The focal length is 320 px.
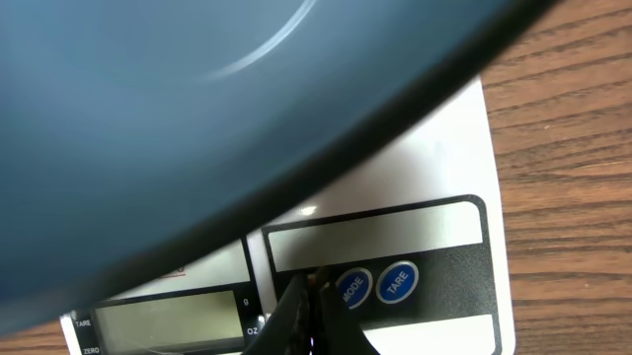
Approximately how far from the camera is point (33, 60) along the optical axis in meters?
0.114

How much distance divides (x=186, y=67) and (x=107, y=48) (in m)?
0.030

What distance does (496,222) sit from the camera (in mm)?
96

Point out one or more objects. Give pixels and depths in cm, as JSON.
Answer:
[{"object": "display", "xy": [162, 320], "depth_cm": 10.9}, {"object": "MODE button", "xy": [353, 287], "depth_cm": 10.2}, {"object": "TARE button", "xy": [397, 282], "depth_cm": 10.1}]

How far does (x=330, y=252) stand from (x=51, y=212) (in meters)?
0.101

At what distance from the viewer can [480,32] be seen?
112 mm

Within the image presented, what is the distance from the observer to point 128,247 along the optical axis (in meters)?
0.111

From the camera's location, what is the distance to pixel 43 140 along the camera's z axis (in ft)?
0.376

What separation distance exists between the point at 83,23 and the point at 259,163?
0.084 metres

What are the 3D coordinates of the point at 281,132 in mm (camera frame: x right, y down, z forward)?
(-12, -16, 109)

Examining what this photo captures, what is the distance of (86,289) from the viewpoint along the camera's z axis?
11.3cm

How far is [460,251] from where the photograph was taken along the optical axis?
98mm

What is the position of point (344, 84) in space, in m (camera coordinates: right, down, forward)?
(0.009, -0.032, 0.108)

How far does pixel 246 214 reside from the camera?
0.349 feet

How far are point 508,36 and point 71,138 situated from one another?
0.161 metres
